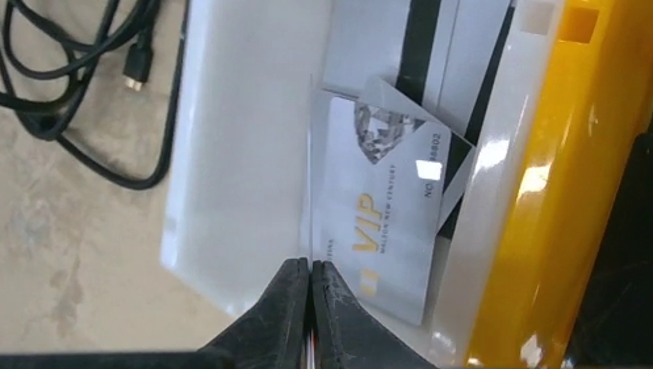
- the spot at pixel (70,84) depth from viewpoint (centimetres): 34.0
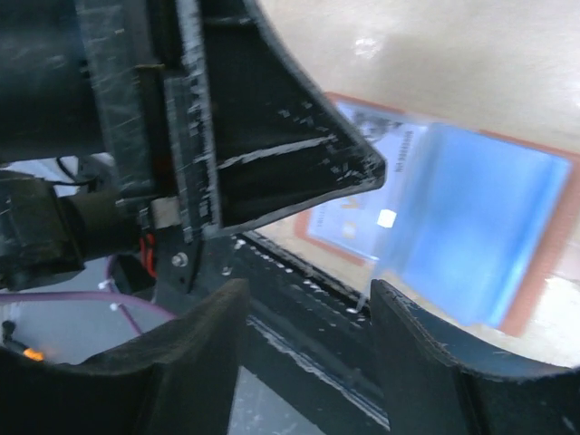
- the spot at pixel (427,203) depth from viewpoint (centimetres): 22.8
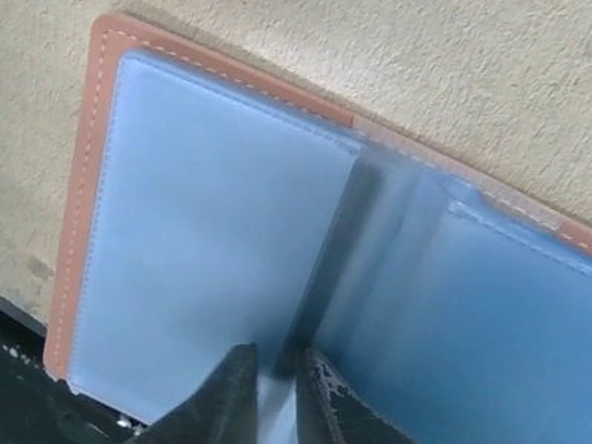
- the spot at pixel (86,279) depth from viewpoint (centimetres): 16.0
